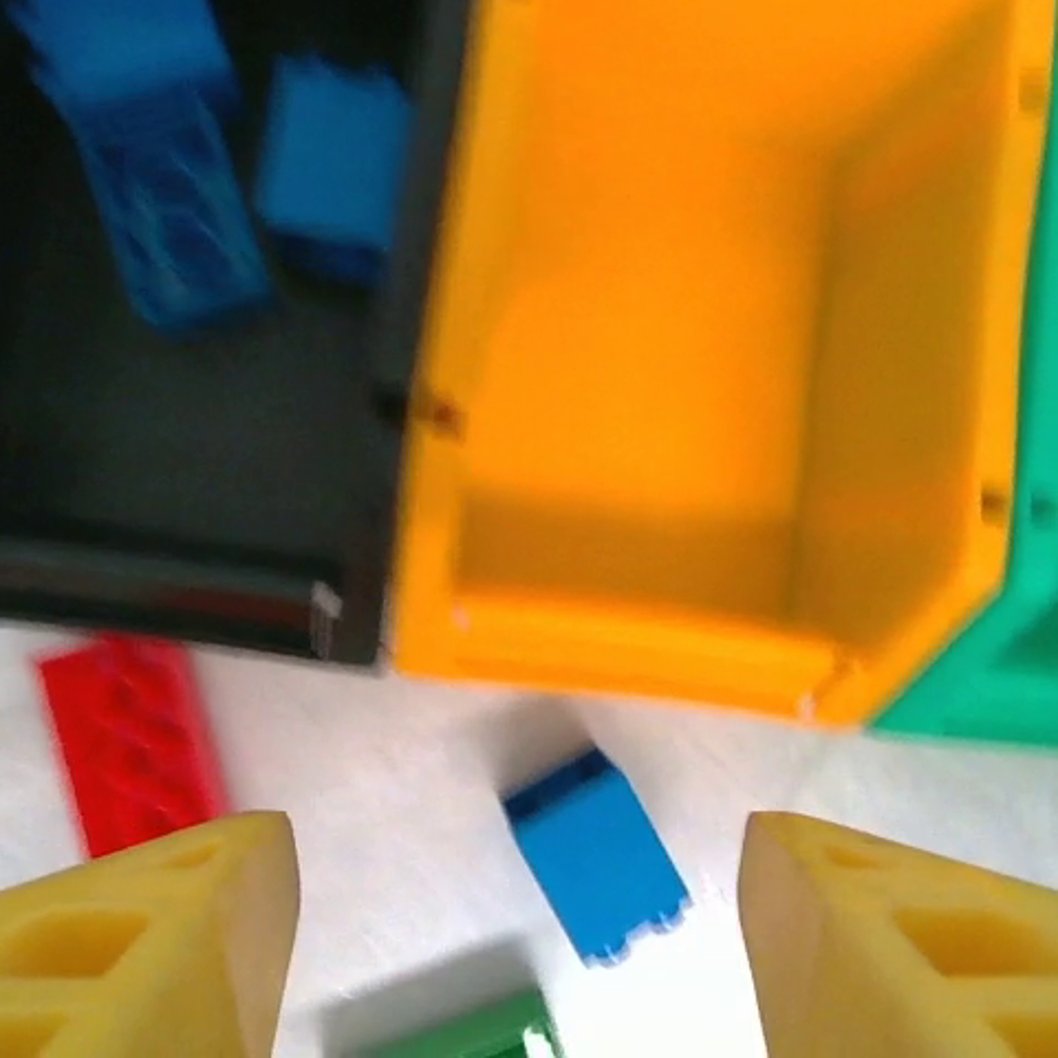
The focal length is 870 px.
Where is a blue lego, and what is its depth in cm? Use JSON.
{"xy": [591, 858], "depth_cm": 21.7}
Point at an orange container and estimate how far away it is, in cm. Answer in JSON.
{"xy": [702, 640], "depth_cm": 20.2}
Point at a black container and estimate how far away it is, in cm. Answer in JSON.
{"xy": [109, 585], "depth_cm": 19.3}
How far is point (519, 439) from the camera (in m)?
0.242
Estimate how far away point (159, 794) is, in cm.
20.8
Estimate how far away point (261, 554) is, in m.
0.234
